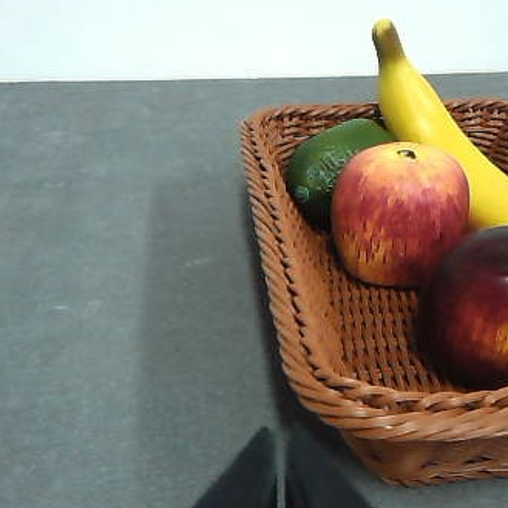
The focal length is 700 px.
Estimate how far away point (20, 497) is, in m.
0.26
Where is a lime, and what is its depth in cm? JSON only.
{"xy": [320, 158], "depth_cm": 39.9}
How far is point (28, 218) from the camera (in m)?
0.45
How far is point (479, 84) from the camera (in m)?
0.72
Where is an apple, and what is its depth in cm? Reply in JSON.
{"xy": [402, 192], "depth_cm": 33.2}
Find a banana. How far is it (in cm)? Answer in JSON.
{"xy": [416, 115], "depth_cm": 41.3}
